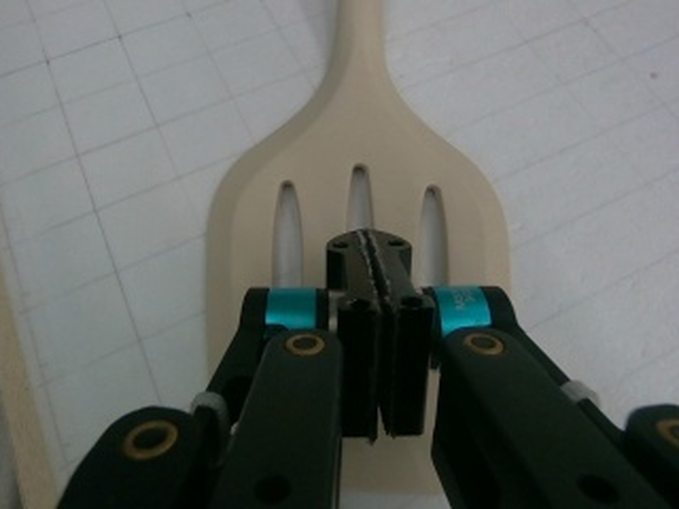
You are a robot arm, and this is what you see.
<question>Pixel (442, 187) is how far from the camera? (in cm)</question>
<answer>The depth is 13.0 centimeters.</answer>
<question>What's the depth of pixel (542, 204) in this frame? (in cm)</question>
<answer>Roughly 13.0 centimeters from the viewpoint.</answer>
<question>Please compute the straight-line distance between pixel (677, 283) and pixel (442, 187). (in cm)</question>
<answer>Estimated: 6.5 centimeters.</answer>
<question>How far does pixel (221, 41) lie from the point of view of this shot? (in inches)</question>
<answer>It's about 5.8 inches away.</answer>
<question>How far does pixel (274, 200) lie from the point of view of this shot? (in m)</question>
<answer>It's 0.126 meters away.</answer>
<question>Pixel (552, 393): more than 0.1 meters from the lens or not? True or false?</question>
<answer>False</answer>
